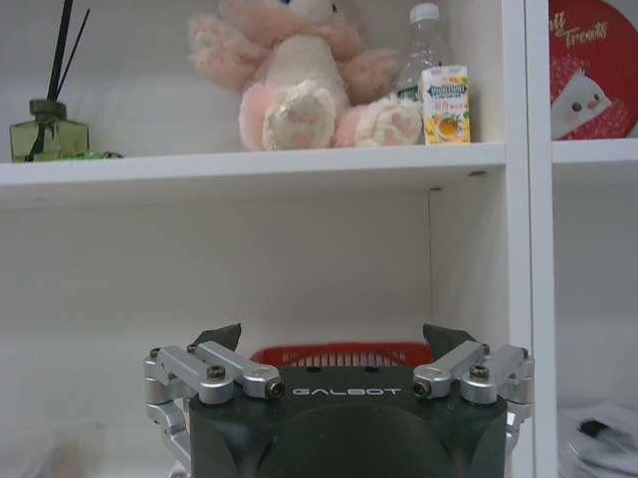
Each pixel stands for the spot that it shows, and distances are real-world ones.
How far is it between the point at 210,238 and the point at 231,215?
0.044 meters

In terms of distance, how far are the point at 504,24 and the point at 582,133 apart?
0.233 meters

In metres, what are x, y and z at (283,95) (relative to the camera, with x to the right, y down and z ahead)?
(-0.029, -0.115, 0.316)

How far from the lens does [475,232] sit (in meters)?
0.382

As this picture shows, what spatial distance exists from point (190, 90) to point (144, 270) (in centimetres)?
26.1

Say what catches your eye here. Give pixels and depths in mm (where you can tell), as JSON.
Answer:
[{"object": "red basket", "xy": [344, 354], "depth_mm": 543}, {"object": "pink plush", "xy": [313, 74]}]

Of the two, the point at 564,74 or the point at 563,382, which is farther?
the point at 563,382

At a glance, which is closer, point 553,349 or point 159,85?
point 553,349

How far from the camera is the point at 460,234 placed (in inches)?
16.68

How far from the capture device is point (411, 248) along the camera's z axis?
1.788ft

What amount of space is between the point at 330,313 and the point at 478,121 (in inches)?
12.34

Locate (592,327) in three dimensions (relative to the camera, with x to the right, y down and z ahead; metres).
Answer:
(0.383, 0.125, 0.550)

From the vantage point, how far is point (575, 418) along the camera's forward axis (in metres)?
0.485

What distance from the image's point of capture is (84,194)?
39.7 cm

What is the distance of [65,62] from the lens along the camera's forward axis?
54.2 cm

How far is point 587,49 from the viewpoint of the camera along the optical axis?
1.538ft

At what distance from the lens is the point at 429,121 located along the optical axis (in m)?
0.355

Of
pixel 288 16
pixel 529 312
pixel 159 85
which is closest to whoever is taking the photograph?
pixel 529 312
